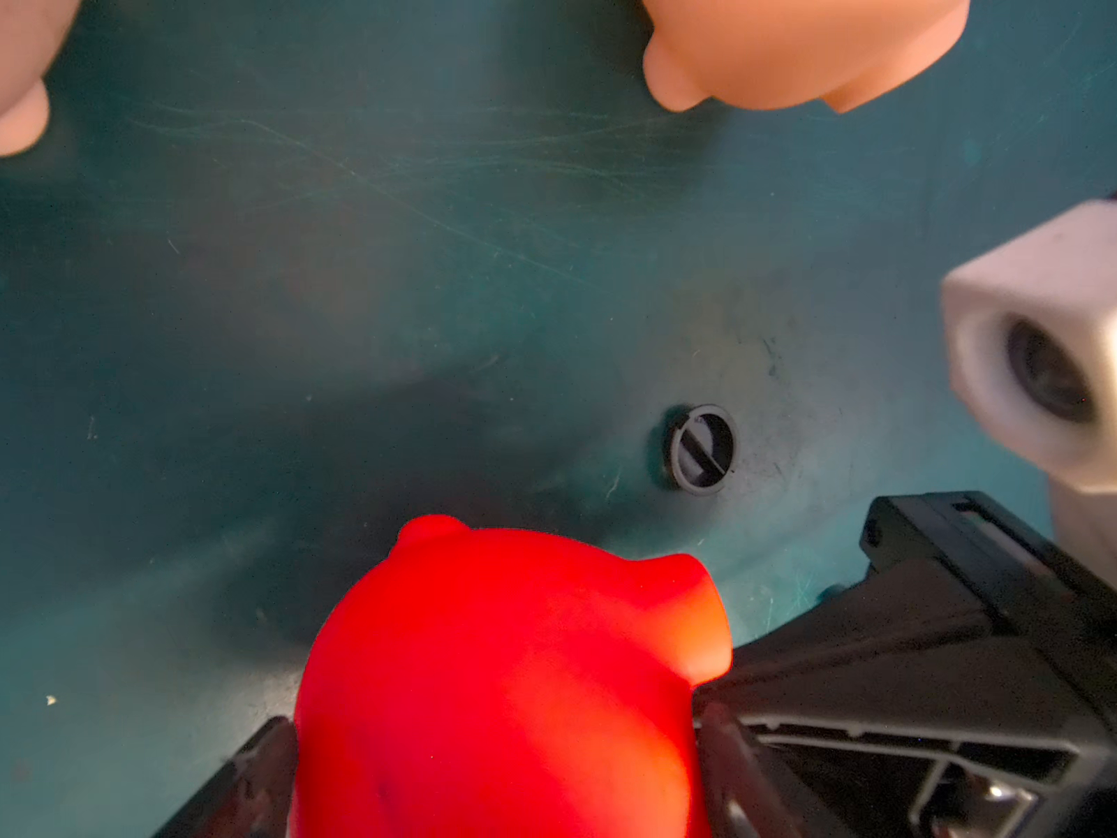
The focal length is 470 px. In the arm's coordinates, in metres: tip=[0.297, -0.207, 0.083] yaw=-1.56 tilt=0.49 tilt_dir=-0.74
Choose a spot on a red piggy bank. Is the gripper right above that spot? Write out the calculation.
Red piggy bank: at (508, 665)
Where the gripper would land: (495, 698)
Offset right in the image ≈ -0.002 m
Offset up in the image ≈ 0.014 m
Image right, in the arm's axes = (cos(yaw), sin(yaw)) = (cos(-1.56), sin(-1.56)) = (0.011, -1.000)
Image up, in the arm's axes = (-sin(yaw), cos(yaw)) = (1.000, 0.011)
Move = offset right · image right + offset up · image up = -0.002 · (0.011, -1.000) + 0.014 · (1.000, 0.011) = (0.014, 0.002) m
Target = tip + move = (0.297, -0.207) + (0.014, 0.002) = (0.311, -0.205) m
Distance to move = √(0.014² + 0.002²) = 0.014 m
Lined up (within 0.02 m)? 0.014 < 0.02, so yes
